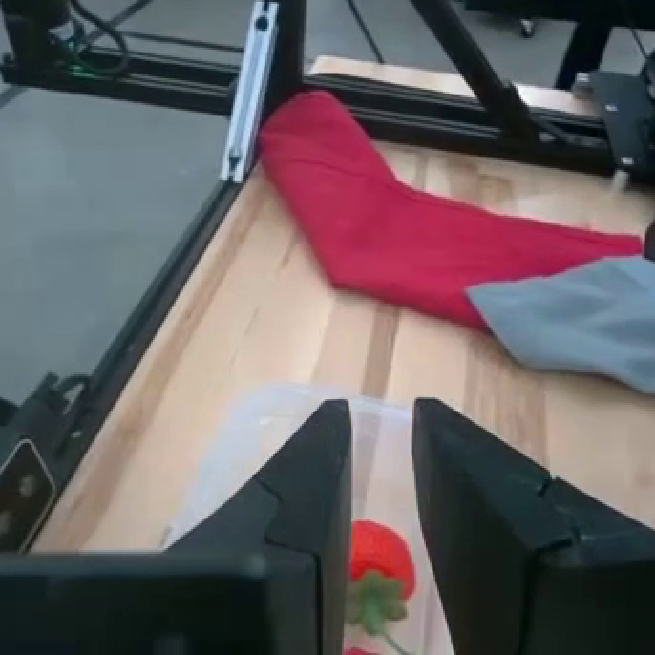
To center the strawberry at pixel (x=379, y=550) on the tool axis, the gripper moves 1.1 centimetres right and 11.8 centimetres down.
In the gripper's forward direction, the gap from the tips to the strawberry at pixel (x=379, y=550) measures 10.2 centimetres.
